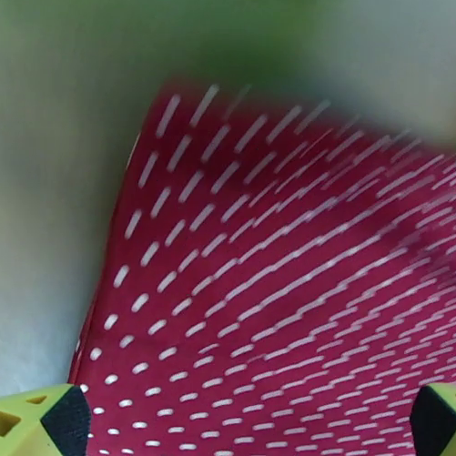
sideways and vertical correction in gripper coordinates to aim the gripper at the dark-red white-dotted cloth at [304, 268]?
right by 2.1 cm and down by 2.1 cm
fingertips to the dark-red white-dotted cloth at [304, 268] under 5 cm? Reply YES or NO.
NO
